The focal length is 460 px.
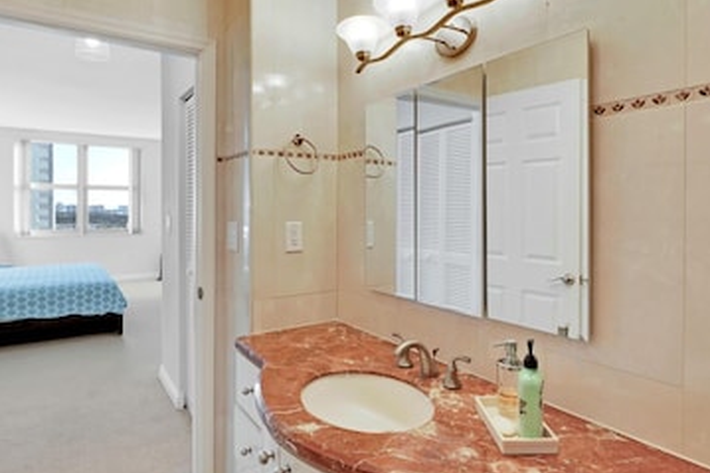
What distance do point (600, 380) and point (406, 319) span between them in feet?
2.40

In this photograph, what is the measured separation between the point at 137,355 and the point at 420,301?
3703 mm

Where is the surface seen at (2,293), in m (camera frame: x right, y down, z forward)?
(-3.31, 0.53, 4.53)

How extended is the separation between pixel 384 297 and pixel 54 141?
7.69 metres

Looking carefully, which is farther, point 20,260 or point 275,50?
point 20,260

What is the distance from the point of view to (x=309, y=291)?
6.71ft

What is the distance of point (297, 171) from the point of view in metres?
1.99

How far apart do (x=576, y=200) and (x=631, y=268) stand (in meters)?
0.20

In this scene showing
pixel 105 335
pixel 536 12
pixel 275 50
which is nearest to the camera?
pixel 536 12

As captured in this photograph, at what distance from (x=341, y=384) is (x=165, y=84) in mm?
2937

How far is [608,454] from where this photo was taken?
0.99m

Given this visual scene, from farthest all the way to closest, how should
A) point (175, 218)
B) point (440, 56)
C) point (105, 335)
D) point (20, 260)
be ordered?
point (20, 260) → point (105, 335) → point (175, 218) → point (440, 56)

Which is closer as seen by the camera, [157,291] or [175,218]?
[175,218]

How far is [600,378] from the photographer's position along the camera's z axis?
1.11 meters

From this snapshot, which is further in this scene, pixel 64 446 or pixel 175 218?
pixel 175 218

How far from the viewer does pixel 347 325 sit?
2.04 metres

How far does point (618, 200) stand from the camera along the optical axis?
1.05 m

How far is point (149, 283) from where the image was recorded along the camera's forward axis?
8.28 m

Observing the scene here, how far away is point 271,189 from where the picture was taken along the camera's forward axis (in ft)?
6.32

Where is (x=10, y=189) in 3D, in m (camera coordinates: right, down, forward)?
(-5.26, -0.75, 7.29)

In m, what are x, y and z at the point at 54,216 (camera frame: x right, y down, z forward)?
(-4.86, -0.35, 7.71)

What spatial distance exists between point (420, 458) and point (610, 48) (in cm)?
102

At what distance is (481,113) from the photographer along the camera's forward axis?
1381 mm
